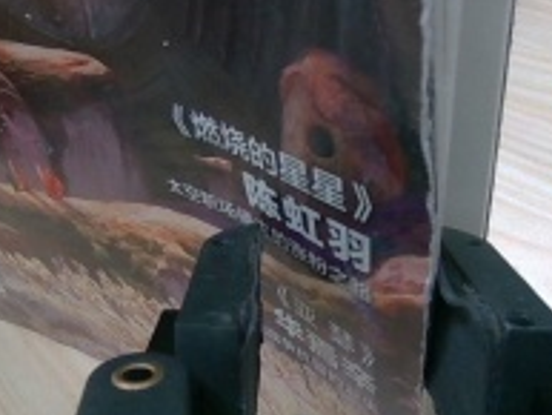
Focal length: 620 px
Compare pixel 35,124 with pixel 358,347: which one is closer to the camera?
pixel 358,347
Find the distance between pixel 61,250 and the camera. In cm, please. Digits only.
17.8
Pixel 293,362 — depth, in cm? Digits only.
12.5
